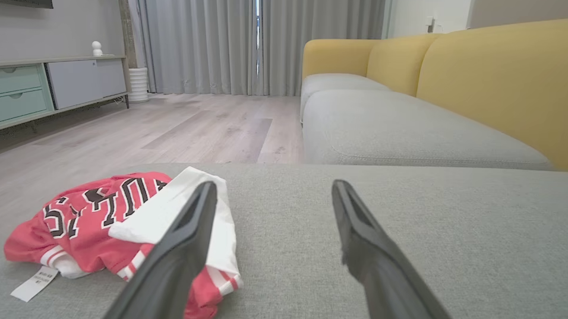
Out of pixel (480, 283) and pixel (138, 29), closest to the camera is pixel (480, 283).
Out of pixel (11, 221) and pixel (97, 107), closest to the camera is pixel (11, 221).
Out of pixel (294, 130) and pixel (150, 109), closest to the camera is pixel (294, 130).
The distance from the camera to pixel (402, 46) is 6.3 feet.
